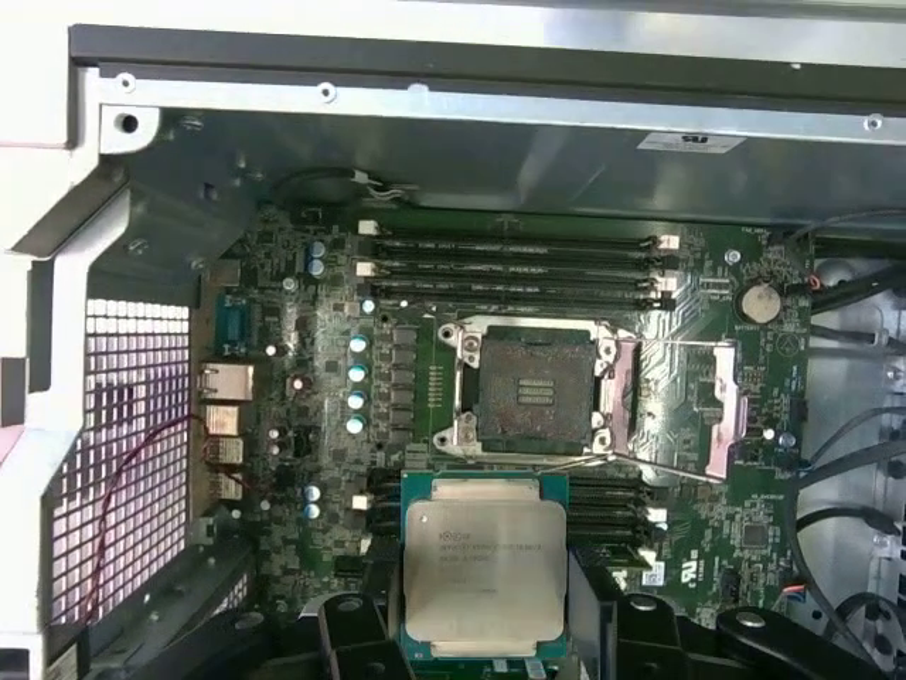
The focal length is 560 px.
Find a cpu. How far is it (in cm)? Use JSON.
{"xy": [484, 565], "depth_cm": 14.5}
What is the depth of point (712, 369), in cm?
29.5
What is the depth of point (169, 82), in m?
0.139
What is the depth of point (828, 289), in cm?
30.3
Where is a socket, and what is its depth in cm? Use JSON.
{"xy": [531, 390], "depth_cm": 29.1}
